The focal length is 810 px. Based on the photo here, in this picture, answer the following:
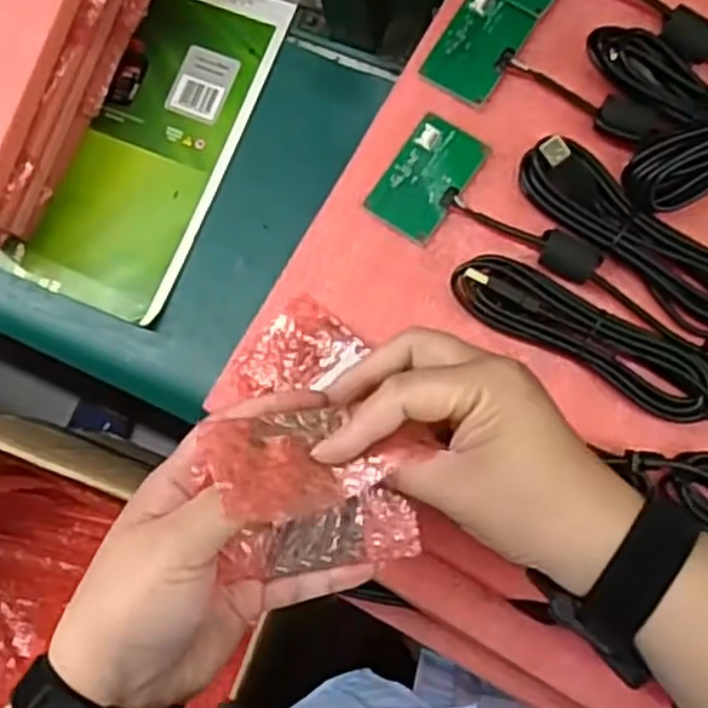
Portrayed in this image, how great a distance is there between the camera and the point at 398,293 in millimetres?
472

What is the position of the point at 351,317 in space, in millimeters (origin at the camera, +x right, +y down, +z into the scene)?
(-1, -21, 473)

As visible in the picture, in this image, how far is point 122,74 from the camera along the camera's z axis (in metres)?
0.655

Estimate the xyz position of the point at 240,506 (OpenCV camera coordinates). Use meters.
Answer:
(-0.045, 0.061, 0.321)

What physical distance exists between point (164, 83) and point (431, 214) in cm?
30.4

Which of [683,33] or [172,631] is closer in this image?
[172,631]

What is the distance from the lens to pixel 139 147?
25.41 inches

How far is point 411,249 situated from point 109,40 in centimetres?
31.0

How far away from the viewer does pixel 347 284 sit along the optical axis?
1.569 ft

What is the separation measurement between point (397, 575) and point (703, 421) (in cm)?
19.3

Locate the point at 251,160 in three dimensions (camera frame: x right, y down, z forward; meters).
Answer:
(-0.080, -0.152, 0.635)

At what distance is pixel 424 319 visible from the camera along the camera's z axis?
467 millimetres

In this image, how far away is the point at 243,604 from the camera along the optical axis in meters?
0.350

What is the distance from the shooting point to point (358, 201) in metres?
0.481

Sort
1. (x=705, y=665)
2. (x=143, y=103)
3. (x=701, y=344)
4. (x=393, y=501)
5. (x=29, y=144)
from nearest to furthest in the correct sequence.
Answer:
(x=705, y=665)
(x=393, y=501)
(x=701, y=344)
(x=29, y=144)
(x=143, y=103)

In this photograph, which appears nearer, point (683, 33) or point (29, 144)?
point (683, 33)

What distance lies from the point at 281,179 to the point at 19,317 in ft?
0.763

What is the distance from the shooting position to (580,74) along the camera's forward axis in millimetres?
466

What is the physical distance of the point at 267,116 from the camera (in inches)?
25.17

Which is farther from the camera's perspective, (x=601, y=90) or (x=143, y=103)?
(x=143, y=103)

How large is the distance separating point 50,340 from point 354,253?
0.285 metres

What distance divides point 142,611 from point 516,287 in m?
0.257

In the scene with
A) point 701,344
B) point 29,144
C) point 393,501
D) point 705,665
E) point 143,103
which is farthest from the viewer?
point 143,103
